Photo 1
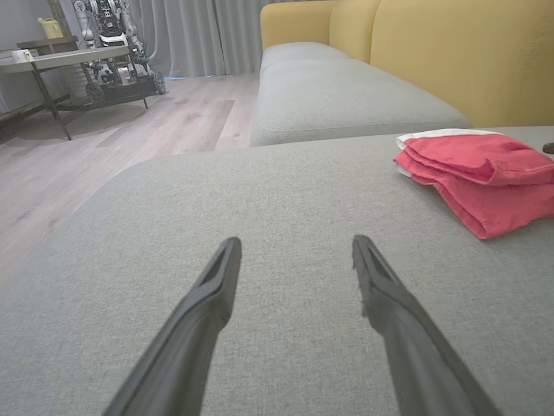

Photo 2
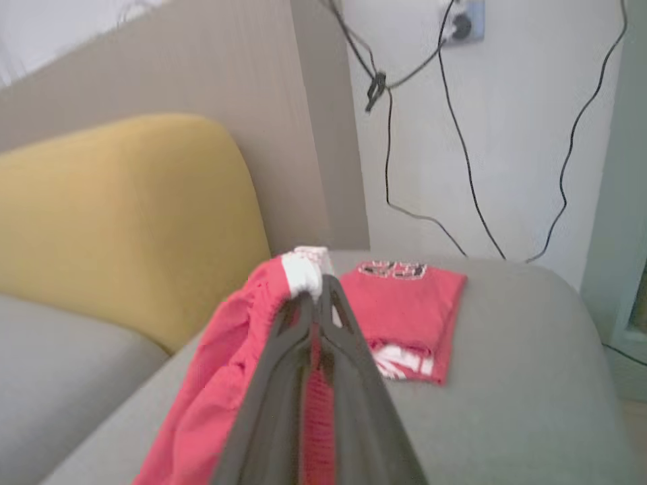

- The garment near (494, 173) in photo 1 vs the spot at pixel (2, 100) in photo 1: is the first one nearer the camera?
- Yep
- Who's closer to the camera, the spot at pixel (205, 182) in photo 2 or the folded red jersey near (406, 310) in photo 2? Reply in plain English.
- The nearer one is the folded red jersey near (406, 310) in photo 2.
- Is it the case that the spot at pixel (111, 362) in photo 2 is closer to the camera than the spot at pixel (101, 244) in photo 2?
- Yep
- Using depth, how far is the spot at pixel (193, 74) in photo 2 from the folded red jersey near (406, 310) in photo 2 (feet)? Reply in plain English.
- Straight line: 2.4 feet.
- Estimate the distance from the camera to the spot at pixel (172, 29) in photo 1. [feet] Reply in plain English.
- Somewhere near 11.2 feet.
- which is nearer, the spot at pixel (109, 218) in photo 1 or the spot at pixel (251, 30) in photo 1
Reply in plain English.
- The spot at pixel (109, 218) in photo 1 is closer.
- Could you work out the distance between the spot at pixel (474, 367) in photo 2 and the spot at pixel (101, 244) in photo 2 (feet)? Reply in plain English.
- The distance is about 2.2 feet.
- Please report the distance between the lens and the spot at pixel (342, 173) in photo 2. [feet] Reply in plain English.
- 2.6 feet, roughly.
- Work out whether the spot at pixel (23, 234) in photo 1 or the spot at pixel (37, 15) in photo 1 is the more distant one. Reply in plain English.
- It's the spot at pixel (37, 15) in photo 1.
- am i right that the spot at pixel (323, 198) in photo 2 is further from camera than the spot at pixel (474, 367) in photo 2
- Yep
